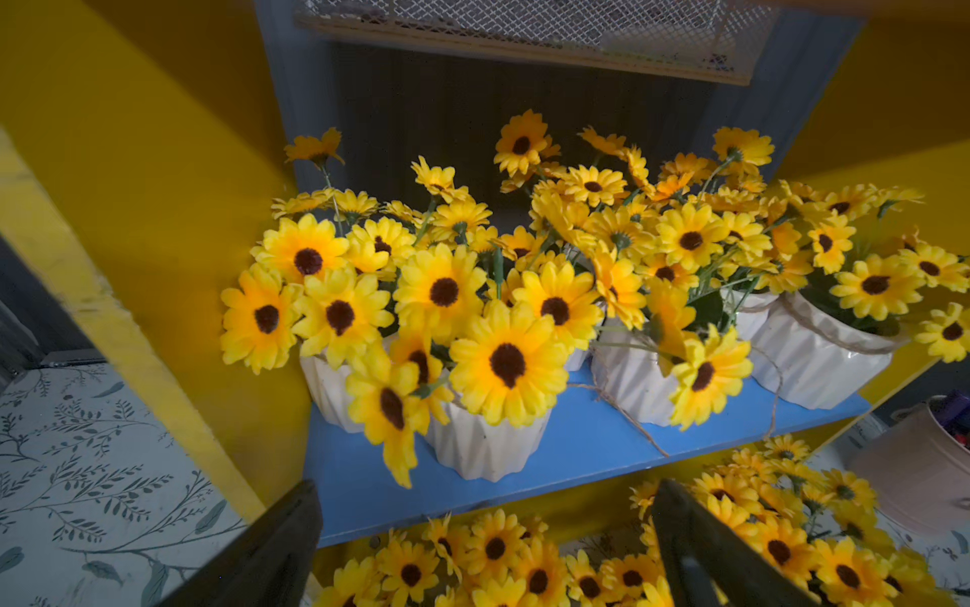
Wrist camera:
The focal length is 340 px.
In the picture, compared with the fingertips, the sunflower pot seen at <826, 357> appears higher.
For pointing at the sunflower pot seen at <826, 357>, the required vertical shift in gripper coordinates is down.
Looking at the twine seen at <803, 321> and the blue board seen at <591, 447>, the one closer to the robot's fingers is the blue board.
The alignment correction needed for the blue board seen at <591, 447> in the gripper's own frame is 0.08 m right and 0.12 m down.
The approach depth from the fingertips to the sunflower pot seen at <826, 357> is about 0.17 m.
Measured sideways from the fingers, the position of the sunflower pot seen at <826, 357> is 0.28 m right.
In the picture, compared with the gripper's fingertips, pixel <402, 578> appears lower.
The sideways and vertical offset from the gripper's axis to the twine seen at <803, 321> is 0.27 m right and 0.05 m down.
